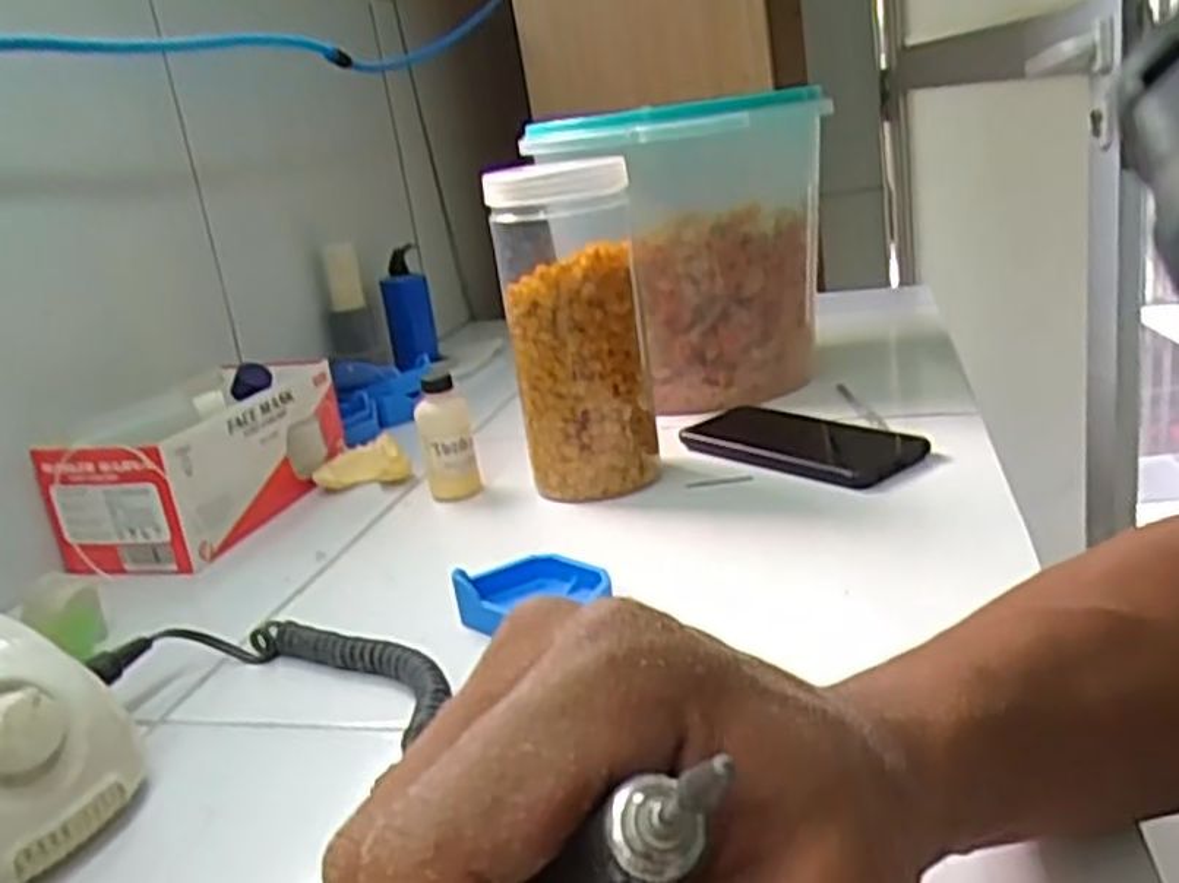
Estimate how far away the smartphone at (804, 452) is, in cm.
69.1
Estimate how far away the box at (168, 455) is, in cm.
71.7
